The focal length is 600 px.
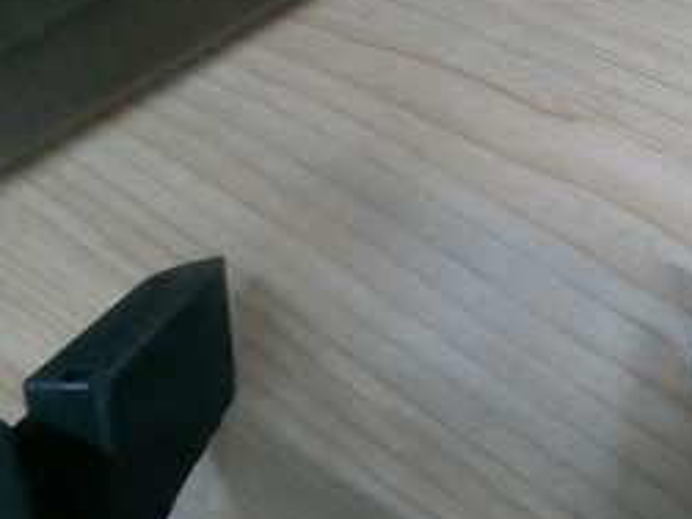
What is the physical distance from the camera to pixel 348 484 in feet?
0.31

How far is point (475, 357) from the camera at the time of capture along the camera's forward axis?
0.334 feet

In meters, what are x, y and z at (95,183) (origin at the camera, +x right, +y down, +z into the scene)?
(-0.051, -0.015, 0.128)

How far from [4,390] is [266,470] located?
4.8 cm

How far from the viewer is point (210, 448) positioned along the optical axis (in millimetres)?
99

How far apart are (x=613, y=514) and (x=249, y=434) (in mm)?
59

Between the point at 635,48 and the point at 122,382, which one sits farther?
the point at 635,48

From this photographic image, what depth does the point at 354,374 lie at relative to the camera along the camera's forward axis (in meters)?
0.10

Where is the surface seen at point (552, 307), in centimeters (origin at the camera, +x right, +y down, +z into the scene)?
(3.7, 0.9, 10.4)

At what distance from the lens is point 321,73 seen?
0.450 ft

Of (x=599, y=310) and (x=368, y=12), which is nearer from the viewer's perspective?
(x=599, y=310)

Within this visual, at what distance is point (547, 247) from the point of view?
0.362 ft

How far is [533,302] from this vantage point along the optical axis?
0.10m

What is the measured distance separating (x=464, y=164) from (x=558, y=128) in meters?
0.02

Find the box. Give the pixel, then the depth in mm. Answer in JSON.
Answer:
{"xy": [31, 31], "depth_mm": 142}

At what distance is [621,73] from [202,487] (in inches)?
4.70

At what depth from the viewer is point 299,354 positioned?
105mm

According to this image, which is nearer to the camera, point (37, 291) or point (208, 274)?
point (208, 274)
